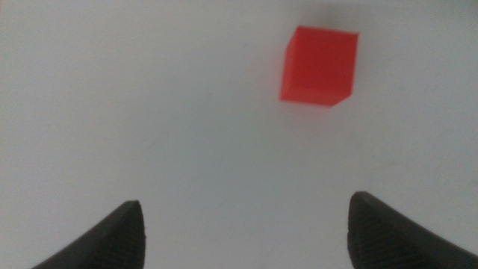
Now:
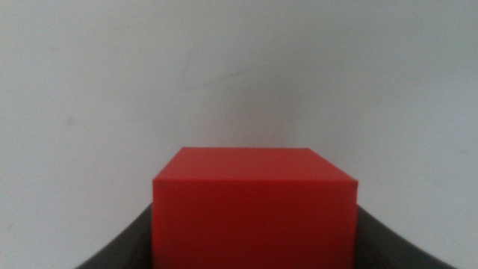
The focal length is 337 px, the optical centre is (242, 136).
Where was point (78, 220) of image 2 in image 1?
[241, 97]
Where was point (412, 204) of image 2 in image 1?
[417, 103]
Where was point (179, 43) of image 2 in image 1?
[296, 15]
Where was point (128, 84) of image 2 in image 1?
[270, 33]
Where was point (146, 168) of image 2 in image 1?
[276, 74]
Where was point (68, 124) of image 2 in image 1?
[241, 50]
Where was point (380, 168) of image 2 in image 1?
[398, 82]
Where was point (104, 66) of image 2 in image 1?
[260, 24]
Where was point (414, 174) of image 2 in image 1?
[417, 87]
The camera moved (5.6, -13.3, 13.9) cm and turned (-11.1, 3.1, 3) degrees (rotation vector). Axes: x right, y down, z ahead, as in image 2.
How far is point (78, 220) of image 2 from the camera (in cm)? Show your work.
In image 1: (241, 97)
Lens distortion: small
Corrected for the turn = (241, 97) rotated by (11.1, -3.1, -3) degrees = (218, 29)
Shift in y = 29 - 220 = -191 px
Pixels from centre = 29 - 136 = -107 px
Depth = (focal length * move down - pixels from centre * move ahead) / shift = (337 * (-13.3) - (-107) * 13.9) / (-191) = (-4482.1 - (-1487.3)) / (-191) = -2994.8 / (-191) = 15.7 cm
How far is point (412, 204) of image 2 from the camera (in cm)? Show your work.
In image 1: (417, 103)
Lens distortion: small
Corrected for the turn = (417, 103) rotated by (11.1, -3.1, -3) degrees = (397, 28)
Shift in y = 28 - 204 = -176 px
Pixels from centre = 28 - 136 = -108 px
Depth = (focal length * move down - pixels from centre * move ahead) / shift = (337 * (-13.3) - (-108) * 13.9) / (-176) = (-4482.1 - (-1501.2)) / (-176) = -2980.9 / (-176) = 16.9 cm
